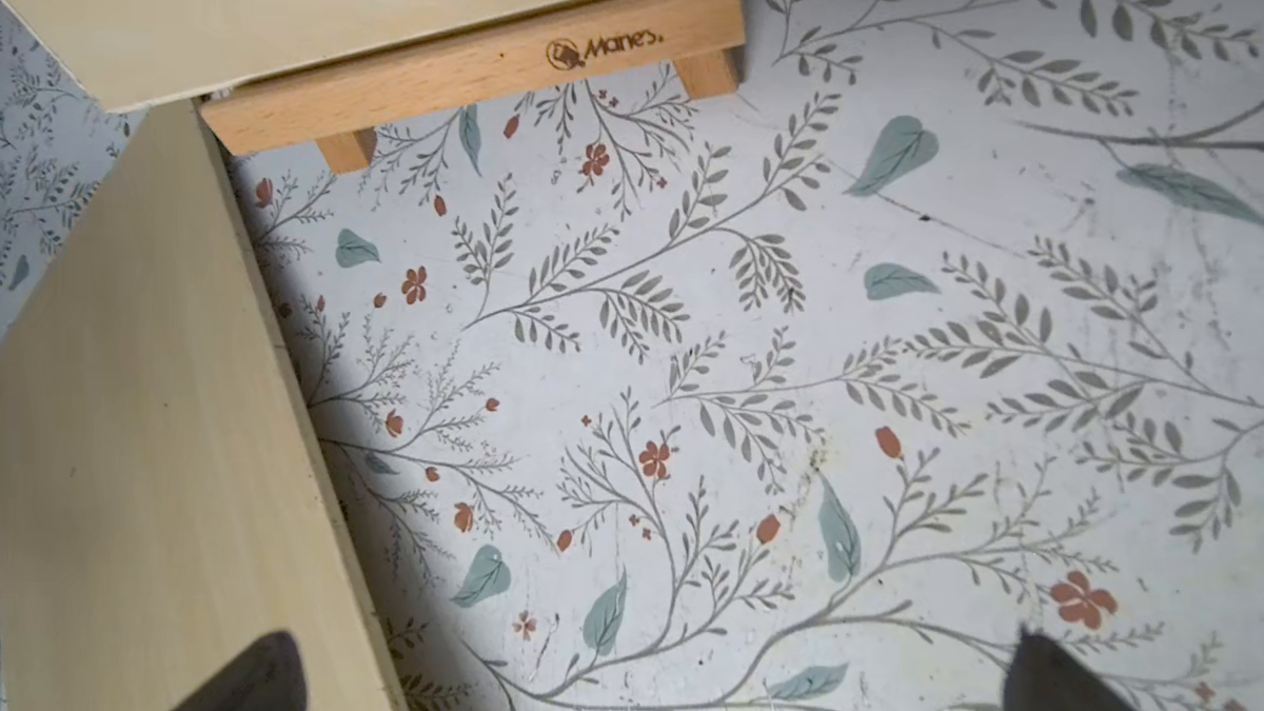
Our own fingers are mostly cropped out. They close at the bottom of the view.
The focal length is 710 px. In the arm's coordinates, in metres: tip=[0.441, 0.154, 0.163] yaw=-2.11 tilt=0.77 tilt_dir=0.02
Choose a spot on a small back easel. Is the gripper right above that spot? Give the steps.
Small back easel: at (492, 66)
Spot straight below the gripper: (879, 521)
Offset right in the picture ≈ -0.101 m
Offset up in the picture ≈ 0.134 m
Picture right, in the arm's axes = (cos(yaw), sin(yaw)) = (cos(-2.11), sin(-2.11)) = (-0.513, -0.858)
Picture up, in the arm's axes = (-sin(yaw), cos(yaw)) = (0.858, -0.513)
Move = offset right × picture right + offset up × picture up = -0.101 × (-0.513, -0.858) + 0.134 × (0.858, -0.513) = (0.167, 0.018) m
Goal = tip + move = (0.441, 0.154) + (0.167, 0.018) = (0.608, 0.172) m
Length of the move = √(0.167² + 0.018²) = 0.168 m
Lined up (within 0.02 m)? 0.168 ≥ 0.02, so no
